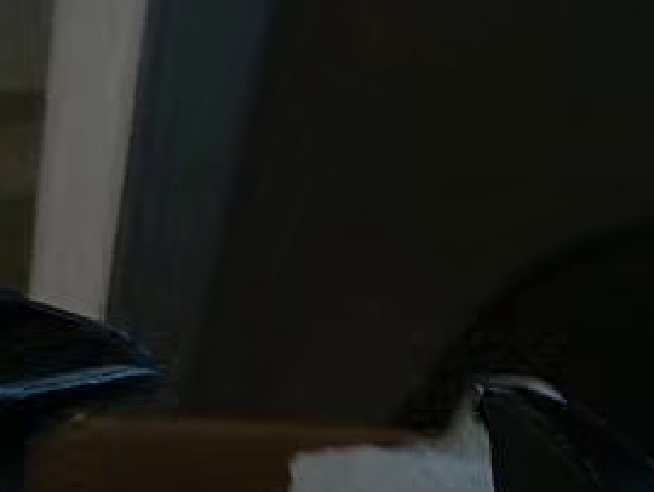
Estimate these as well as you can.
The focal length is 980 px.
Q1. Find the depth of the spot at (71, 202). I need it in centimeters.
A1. Roughly 90 centimeters from the viewpoint.

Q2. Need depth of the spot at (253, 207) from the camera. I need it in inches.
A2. The spot at (253, 207) sits about 35 inches away.

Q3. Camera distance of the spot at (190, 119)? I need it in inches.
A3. The depth is 33 inches.

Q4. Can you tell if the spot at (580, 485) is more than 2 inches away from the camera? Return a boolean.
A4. True

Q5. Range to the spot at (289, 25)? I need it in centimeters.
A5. Roughly 83 centimeters from the viewpoint.

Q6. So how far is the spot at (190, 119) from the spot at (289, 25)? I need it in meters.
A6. approx 0.11 meters

